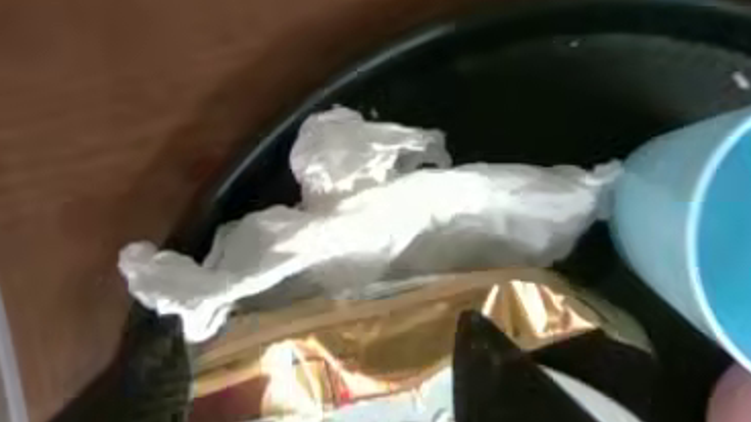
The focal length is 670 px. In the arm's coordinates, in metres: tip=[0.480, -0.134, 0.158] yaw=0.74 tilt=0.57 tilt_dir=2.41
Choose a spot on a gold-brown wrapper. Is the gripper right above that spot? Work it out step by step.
Gold-brown wrapper: at (317, 355)
Where the gripper would land: (345, 262)
Offset right in the image ~ -0.007 m
Offset up in the image ~ -0.025 m
Image right, in the arm's axes = (cos(yaw), sin(yaw)) = (cos(0.74), sin(0.74)) = (0.738, 0.674)
Image up, in the arm's axes = (-sin(yaw), cos(yaw)) = (-0.674, 0.738)
Move = offset right * image right + offset up * image up = -0.007 * (0.738, 0.674) + (-0.025) * (-0.674, 0.738) = (0.012, -0.023) m
Goal = tip + move = (0.480, -0.134) + (0.012, -0.023) = (0.492, -0.157) m
Length of the move = sqrt(0.012**2 + (-0.023)**2) = 0.026 m
Lined up (within 0.02 m)? 0.026 >= 0.02, so no
